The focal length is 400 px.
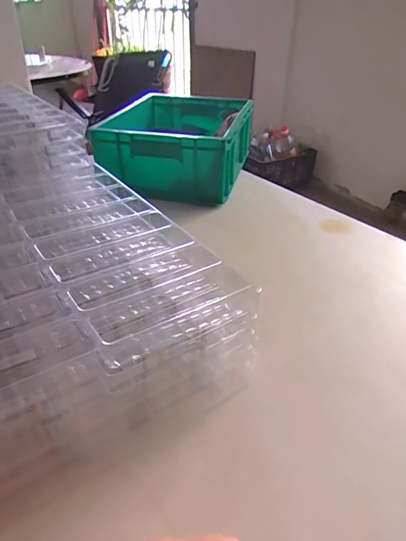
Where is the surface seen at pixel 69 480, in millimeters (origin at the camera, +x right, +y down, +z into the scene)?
(-121, 190, 362)

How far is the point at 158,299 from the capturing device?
0.438 meters

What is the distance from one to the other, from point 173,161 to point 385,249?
476 millimetres

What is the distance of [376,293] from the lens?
2.047 ft

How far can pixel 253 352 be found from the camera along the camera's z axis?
17.83 inches

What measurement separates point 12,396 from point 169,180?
0.691 meters

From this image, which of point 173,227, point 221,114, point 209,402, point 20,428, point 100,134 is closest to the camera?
point 20,428

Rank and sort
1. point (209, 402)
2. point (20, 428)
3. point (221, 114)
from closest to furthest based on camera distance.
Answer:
point (20, 428), point (209, 402), point (221, 114)

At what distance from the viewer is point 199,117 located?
48.39 inches

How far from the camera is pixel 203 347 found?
0.419 m

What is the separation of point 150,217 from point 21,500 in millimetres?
355

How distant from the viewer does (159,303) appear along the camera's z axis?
43.1 centimetres

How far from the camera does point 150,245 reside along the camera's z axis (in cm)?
52.1

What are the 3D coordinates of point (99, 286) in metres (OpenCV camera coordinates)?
(-0.117, 0.018, 0.452)

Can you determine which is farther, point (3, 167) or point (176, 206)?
point (176, 206)

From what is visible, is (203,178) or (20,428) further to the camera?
(203,178)

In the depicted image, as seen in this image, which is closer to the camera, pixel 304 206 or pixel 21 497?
pixel 21 497

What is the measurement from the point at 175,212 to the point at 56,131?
311 millimetres

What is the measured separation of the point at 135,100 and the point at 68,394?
97.0 centimetres

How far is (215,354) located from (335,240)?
444 mm

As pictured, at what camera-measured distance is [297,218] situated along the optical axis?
0.837 m

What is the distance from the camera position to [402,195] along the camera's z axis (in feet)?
8.328

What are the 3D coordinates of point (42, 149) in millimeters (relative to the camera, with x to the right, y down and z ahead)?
(-272, -206, 678)
